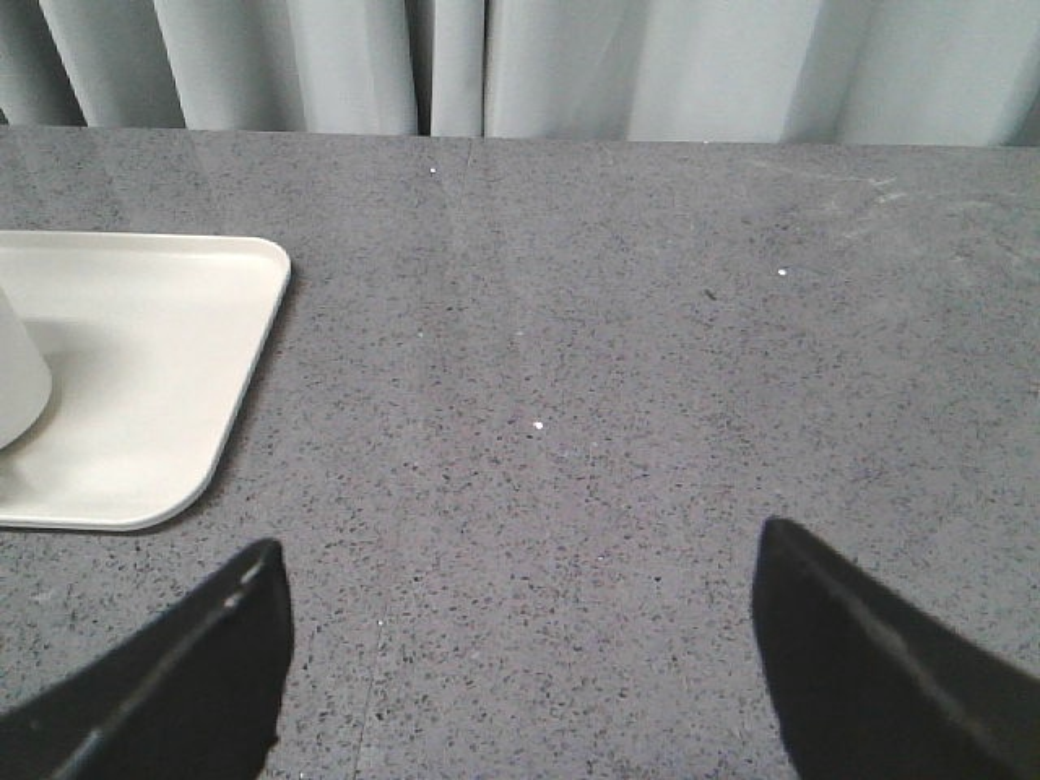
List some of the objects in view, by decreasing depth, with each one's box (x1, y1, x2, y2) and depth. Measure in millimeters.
- white curtain: [0, 0, 1040, 145], 616 mm
- white tray: [0, 231, 289, 531], 461 mm

